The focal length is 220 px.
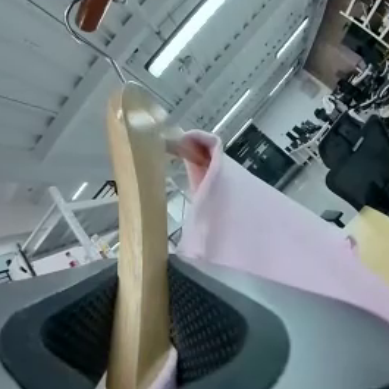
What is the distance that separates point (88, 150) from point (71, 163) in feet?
1.292

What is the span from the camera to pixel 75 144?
2.320 m

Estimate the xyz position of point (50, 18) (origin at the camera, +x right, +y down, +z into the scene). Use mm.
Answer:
(-951, -1172, 988)

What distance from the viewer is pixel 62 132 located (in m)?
1.751

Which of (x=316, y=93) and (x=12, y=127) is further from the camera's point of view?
(x=316, y=93)

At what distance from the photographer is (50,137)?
1.778m

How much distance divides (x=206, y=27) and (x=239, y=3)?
0.710 meters

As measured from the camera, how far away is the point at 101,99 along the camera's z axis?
6.731ft

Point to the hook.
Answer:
(94, 43)

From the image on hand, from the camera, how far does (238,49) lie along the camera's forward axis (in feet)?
10.085

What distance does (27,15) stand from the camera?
0.849 metres

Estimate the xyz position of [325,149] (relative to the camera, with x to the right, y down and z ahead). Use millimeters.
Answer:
(737, -223, 1179)

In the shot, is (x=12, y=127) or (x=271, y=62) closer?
(x=12, y=127)

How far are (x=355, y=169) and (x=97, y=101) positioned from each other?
2275 mm

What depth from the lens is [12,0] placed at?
27.79 inches

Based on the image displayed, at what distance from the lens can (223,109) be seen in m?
4.618

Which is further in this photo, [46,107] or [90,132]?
[90,132]

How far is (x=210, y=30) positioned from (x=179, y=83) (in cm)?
86.4
